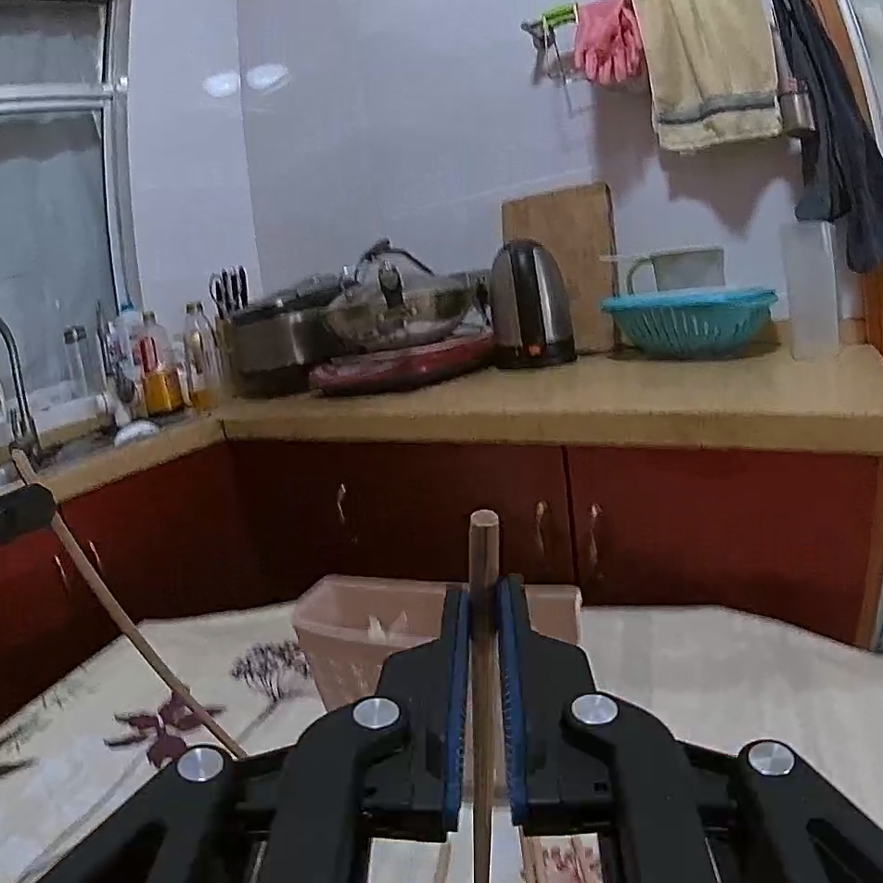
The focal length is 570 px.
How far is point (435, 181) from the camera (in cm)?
127.5
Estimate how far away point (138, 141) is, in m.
1.285
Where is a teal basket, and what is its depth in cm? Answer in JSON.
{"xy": [663, 321], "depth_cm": 84.2}
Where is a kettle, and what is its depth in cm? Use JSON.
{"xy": [530, 296], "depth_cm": 93.7}
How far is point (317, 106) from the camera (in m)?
1.398
